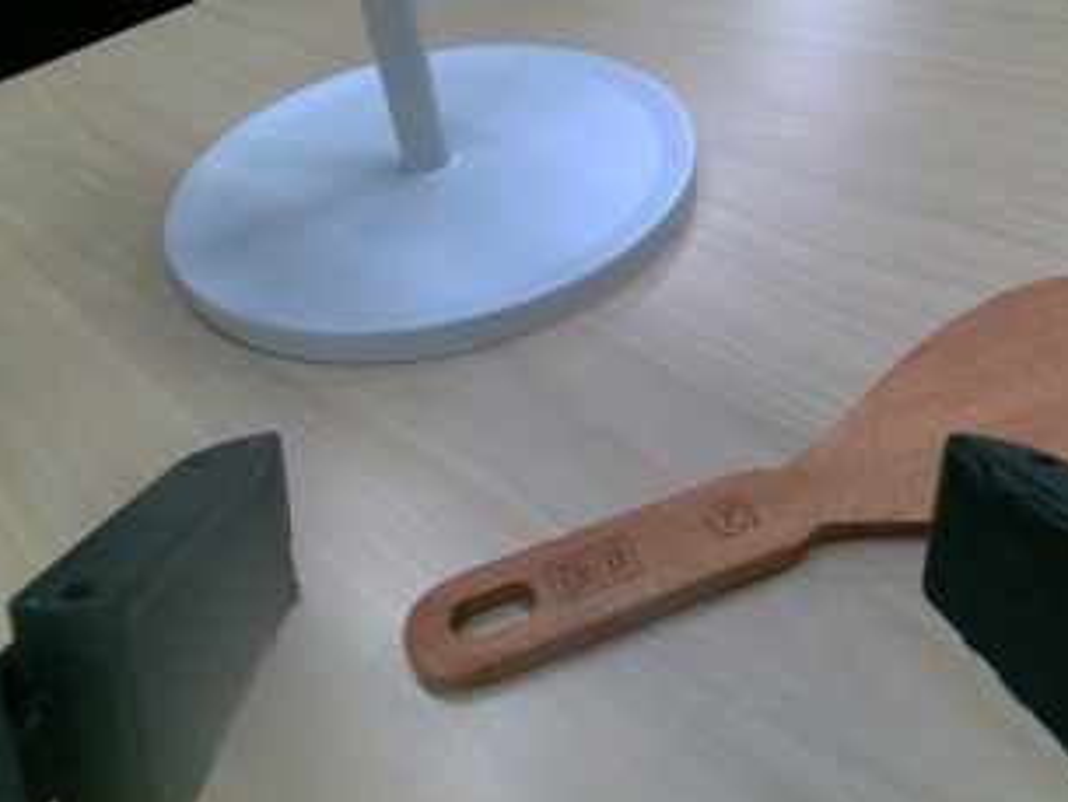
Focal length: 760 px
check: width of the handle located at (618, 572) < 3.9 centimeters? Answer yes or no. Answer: Yes.
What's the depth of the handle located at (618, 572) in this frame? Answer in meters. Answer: Roughly 0.167 meters.
